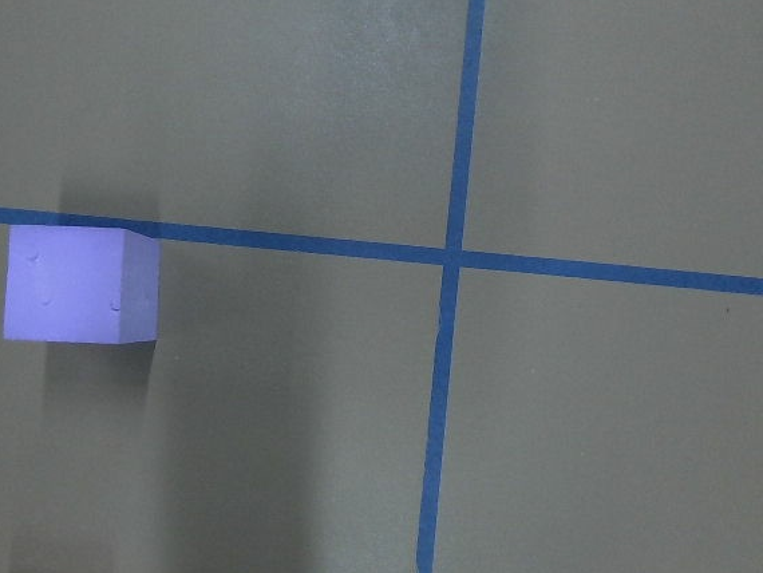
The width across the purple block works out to 0.080 m.
